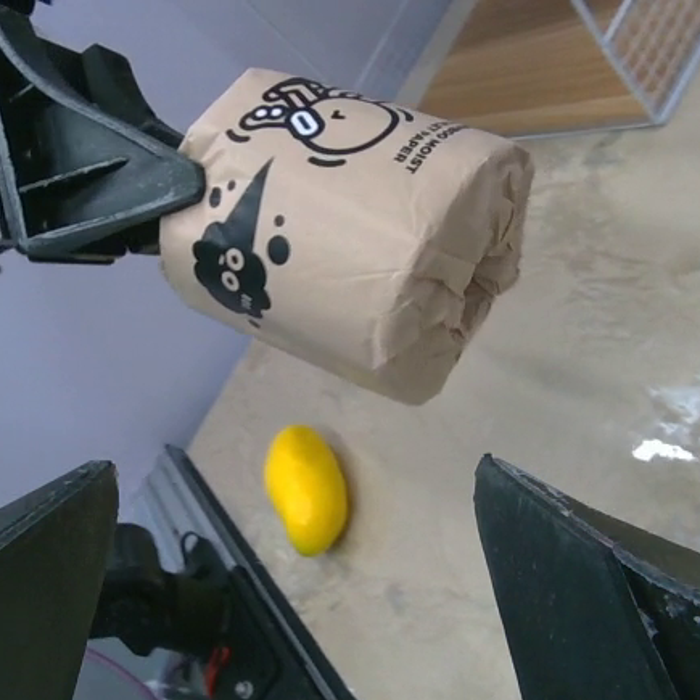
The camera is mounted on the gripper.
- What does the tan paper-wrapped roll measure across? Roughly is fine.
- 12cm
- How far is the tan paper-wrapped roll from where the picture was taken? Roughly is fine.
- 20cm
